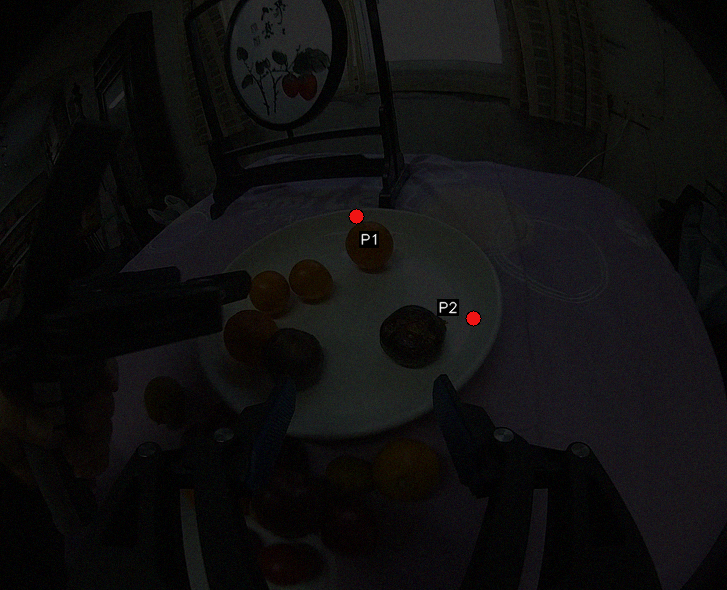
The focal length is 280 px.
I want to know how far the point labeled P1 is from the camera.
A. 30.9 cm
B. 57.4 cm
A
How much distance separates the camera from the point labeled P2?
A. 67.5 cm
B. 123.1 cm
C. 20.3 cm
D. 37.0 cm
C
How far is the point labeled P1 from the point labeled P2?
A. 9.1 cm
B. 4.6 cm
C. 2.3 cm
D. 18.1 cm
D
